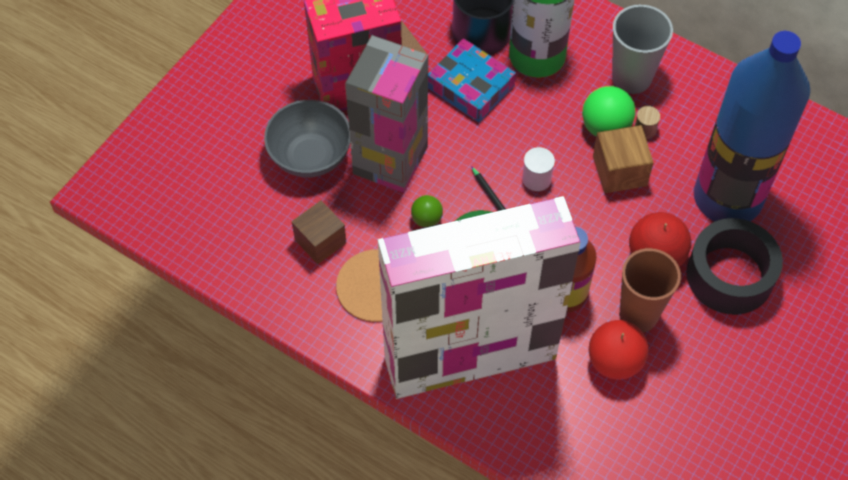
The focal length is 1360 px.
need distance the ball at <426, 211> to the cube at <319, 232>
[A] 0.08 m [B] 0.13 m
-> [B]
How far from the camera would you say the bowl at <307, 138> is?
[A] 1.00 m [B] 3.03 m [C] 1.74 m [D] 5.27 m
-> [C]
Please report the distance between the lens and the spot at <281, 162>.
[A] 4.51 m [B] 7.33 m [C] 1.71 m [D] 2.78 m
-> [C]
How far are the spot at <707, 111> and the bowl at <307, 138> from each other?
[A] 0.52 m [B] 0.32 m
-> [A]
